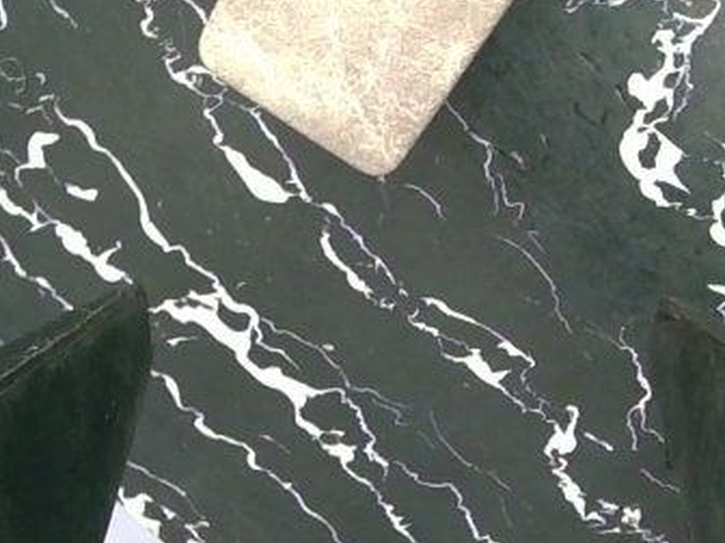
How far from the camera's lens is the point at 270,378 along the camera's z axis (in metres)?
0.315

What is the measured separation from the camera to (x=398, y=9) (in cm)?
21.4

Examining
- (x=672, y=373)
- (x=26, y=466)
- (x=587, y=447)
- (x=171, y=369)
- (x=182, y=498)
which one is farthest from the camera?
(x=182, y=498)

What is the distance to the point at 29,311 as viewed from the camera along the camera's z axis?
1.065ft

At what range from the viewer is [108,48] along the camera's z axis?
0.893 feet

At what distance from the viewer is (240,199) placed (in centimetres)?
28.6

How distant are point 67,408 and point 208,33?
0.451 feet

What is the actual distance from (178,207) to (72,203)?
0.040m

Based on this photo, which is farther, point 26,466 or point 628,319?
point 628,319

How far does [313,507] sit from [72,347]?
0.233 meters

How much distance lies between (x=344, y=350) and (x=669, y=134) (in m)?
0.132

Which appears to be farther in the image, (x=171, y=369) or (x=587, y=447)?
(x=171, y=369)

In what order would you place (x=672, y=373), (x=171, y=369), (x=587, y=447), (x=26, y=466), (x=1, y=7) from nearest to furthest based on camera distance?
(x=26, y=466) < (x=672, y=373) < (x=1, y=7) < (x=587, y=447) < (x=171, y=369)

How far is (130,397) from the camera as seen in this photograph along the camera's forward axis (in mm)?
144

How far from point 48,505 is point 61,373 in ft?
0.055

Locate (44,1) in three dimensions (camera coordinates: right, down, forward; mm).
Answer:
(-102, -87, 270)

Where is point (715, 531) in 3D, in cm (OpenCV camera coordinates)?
(4.8, 3.6, 11.6)

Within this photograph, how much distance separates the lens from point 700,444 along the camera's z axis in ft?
0.398

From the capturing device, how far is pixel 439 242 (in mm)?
277

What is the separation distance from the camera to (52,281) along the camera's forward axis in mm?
316

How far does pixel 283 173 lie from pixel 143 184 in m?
0.051

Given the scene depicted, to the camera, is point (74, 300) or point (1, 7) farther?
point (74, 300)

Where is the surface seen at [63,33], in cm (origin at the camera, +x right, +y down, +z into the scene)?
(-9.7, -7.8, 27.3)
